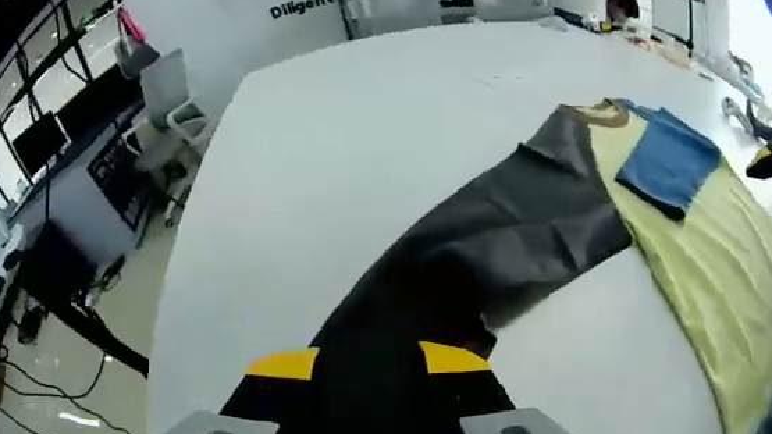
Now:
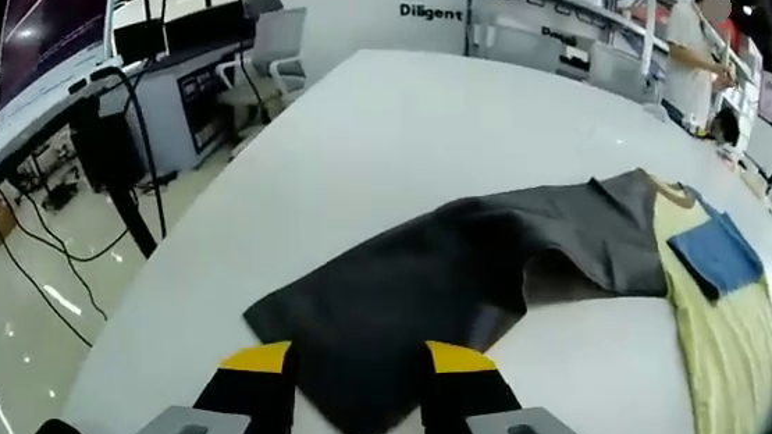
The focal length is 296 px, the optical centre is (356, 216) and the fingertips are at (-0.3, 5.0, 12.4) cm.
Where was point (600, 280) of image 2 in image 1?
[560, 275]
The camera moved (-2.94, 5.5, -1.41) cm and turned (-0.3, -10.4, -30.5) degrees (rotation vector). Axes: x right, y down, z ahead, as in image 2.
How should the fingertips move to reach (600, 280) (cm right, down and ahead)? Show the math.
In image 1: (560, 275)
Lens distortion: too large to triangulate
Estimated depth ≈ 13.4 cm
Right of the camera ≈ 15.1 cm
Down from the camera ≈ 4.0 cm
From the fingertips = (right, down, depth) − fingertips = (15.1, 4.0, 13.4) − (-0.3, 5.0, 12.4) = (15.4, -1.0, 1.0) cm
Would the fingertips close on that exact spot? no
